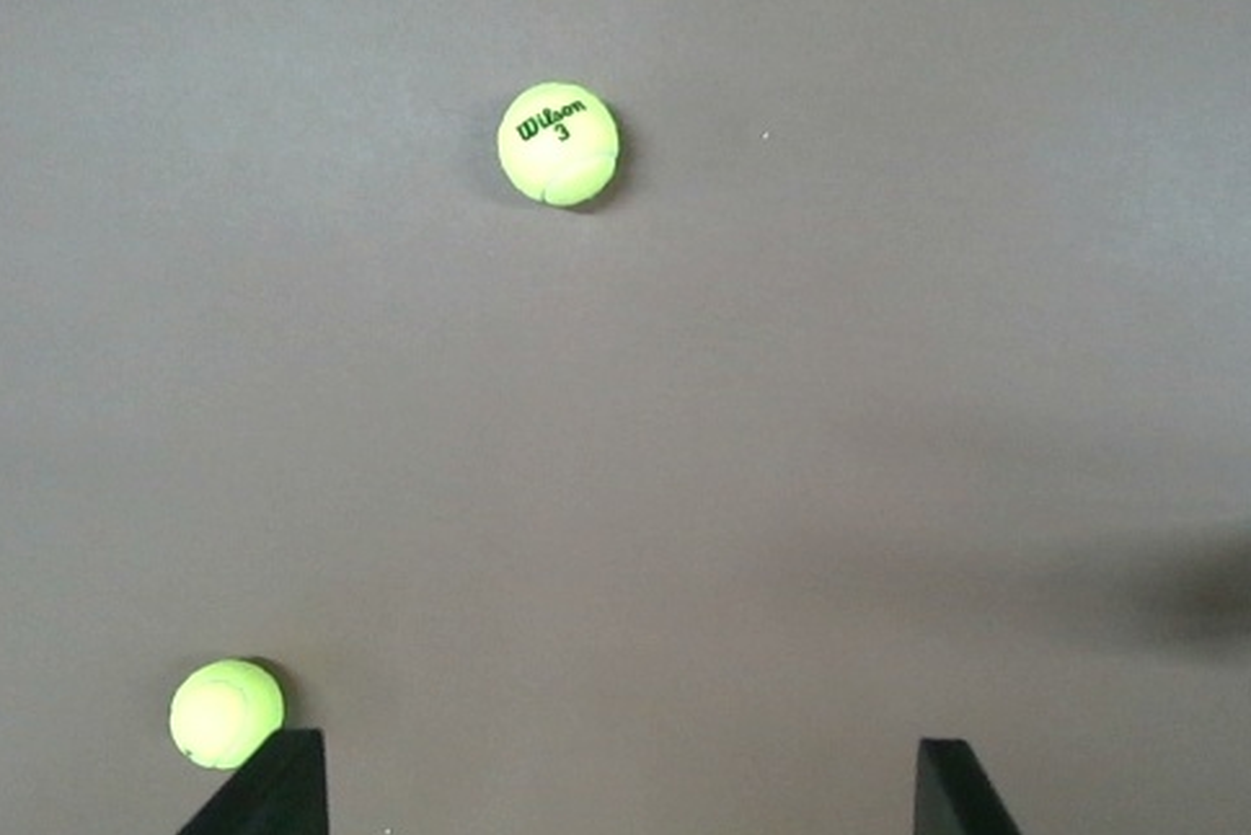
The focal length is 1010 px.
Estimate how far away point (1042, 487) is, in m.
0.644
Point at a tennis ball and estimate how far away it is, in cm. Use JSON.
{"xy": [559, 135], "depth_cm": 56.1}
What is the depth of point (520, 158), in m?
0.570
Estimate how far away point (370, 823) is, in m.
0.696
